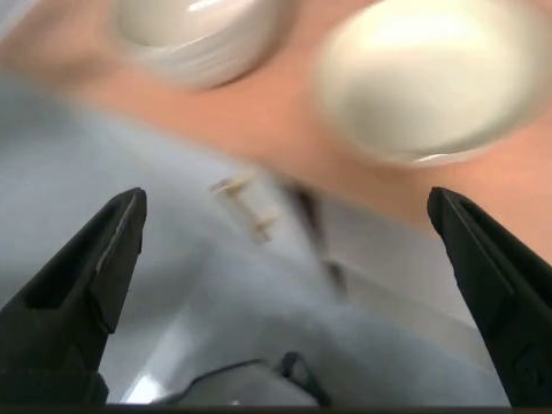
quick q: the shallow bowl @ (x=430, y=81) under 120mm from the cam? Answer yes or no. No.
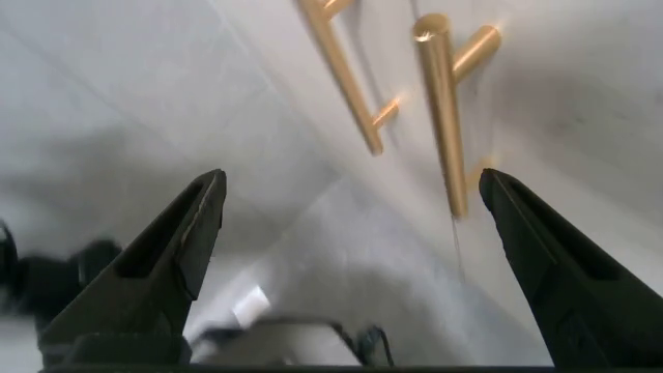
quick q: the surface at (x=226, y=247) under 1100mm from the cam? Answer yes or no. Yes.
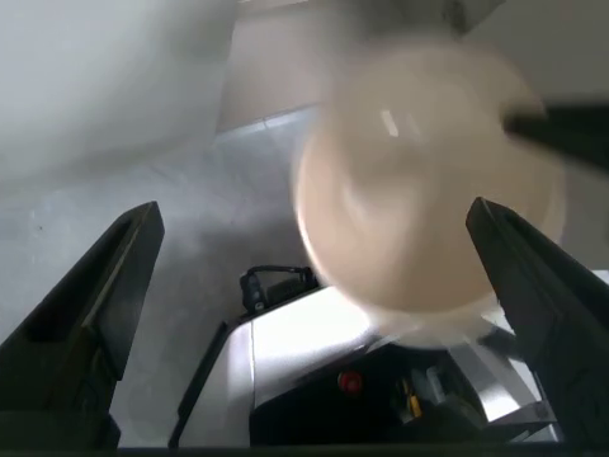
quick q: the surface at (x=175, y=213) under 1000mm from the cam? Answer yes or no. Yes.
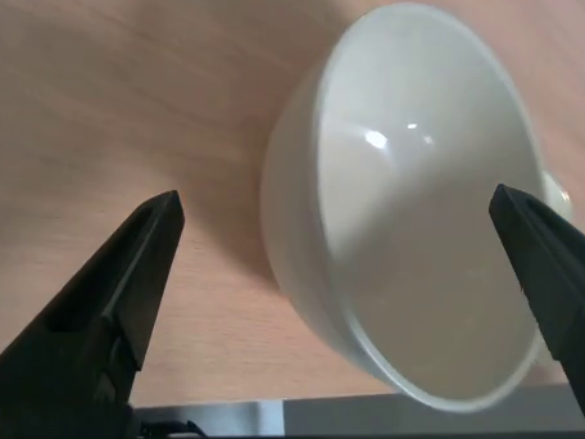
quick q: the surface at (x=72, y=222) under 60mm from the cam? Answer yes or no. No.
